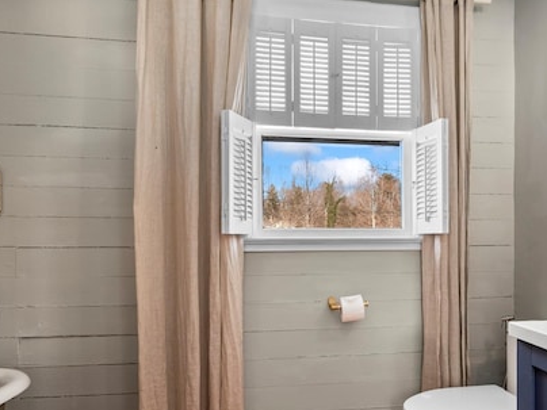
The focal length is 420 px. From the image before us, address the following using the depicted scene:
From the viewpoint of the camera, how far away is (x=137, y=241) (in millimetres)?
1797

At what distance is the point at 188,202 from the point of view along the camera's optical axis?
6.00ft

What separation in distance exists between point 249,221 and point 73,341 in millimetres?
968

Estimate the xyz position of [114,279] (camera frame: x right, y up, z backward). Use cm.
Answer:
(-73, -34, -191)

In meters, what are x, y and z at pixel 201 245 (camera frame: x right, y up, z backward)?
(-0.33, -0.19, -1.91)

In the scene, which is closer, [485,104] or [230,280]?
[230,280]

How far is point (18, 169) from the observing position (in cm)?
189

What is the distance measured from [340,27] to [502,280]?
1518 mm

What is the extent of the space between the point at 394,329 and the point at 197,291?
1.00 metres

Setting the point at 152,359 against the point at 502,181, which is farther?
the point at 502,181

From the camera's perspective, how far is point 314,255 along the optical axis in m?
2.04

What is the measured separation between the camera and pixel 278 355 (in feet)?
6.51

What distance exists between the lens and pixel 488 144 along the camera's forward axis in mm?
2193

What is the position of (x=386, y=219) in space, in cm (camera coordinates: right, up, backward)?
(58, -8, -217)

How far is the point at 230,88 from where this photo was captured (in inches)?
75.1

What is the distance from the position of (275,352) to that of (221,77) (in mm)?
1295

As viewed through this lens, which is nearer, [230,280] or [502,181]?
[230,280]

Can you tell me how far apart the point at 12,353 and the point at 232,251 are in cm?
108

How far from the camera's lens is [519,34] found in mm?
2205

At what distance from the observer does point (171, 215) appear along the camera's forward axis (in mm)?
1897

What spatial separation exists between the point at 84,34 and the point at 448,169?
1.79 m
